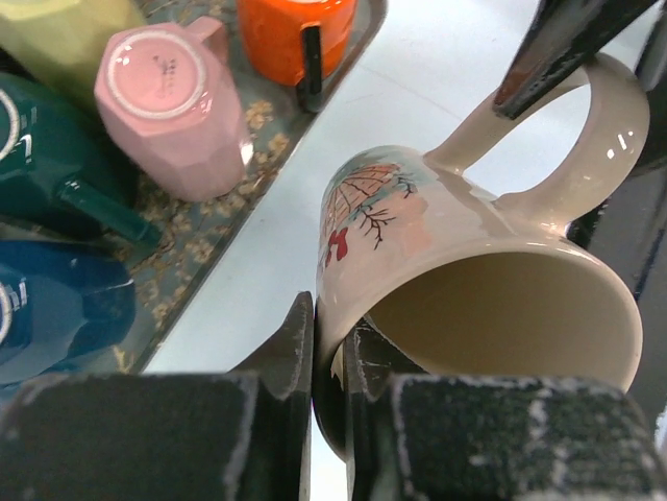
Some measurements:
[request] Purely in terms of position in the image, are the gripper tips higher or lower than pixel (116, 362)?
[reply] Higher
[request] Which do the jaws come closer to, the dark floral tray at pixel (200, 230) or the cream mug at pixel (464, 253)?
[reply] The cream mug
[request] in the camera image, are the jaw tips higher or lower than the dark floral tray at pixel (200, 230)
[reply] Lower
